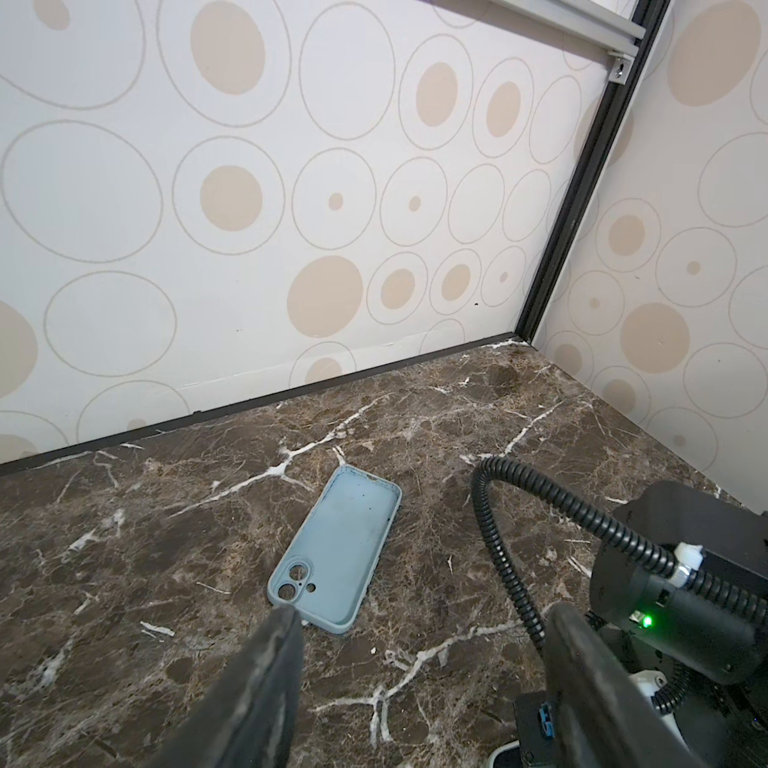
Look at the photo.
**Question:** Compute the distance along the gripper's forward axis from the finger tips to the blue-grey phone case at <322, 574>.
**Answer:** 19.9 cm.

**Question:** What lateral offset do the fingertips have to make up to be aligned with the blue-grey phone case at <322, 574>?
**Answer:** Left 8.1 cm.

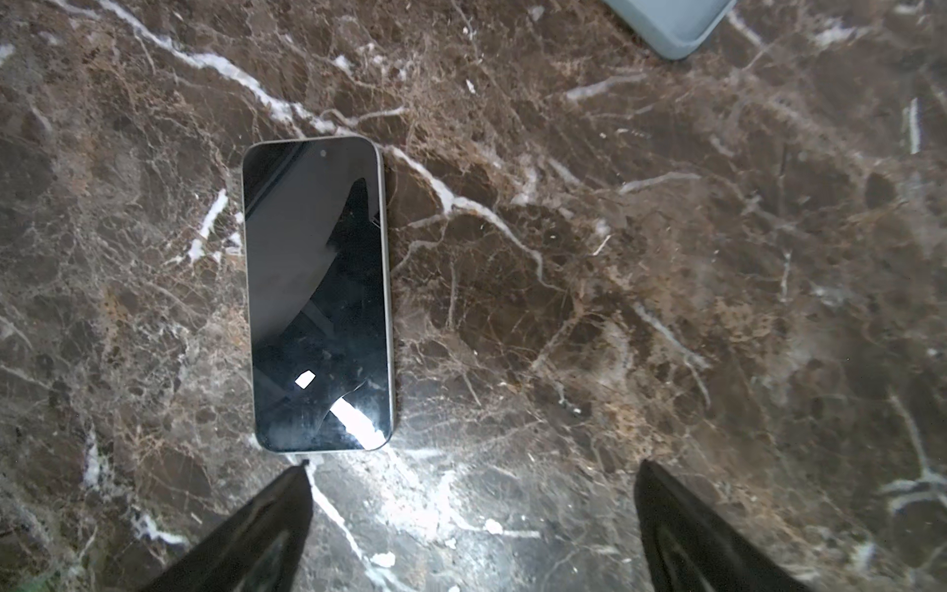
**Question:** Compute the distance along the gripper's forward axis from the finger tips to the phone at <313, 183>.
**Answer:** 11.1 cm.

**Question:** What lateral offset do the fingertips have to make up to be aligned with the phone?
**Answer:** Left 7.8 cm.

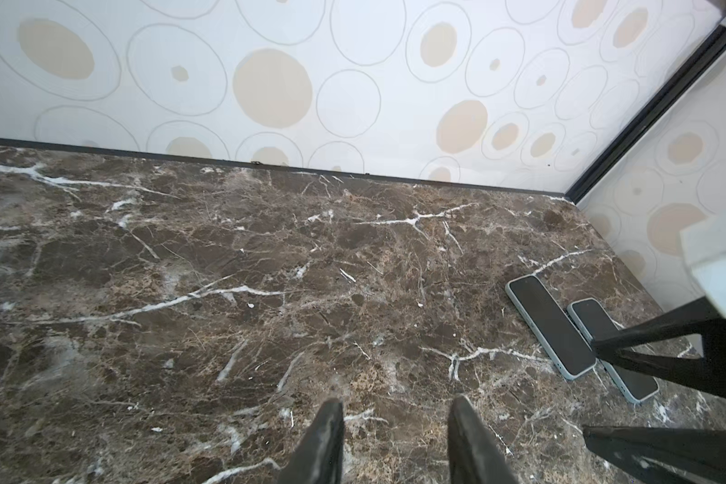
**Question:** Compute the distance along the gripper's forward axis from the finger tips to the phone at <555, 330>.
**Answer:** 28.8 cm.

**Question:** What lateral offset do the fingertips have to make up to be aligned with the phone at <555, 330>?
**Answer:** Right 24.3 cm.

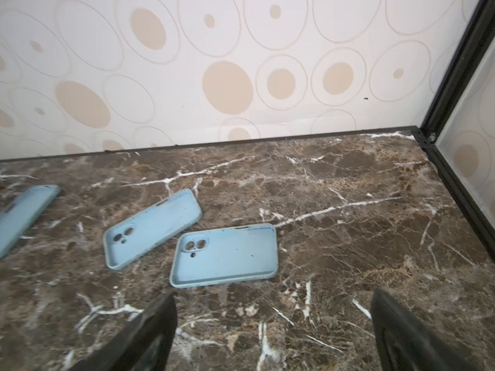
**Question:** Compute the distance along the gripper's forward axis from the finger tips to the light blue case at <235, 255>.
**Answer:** 16.3 cm.

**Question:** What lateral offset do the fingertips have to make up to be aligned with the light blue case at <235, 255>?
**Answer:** Left 5.3 cm.

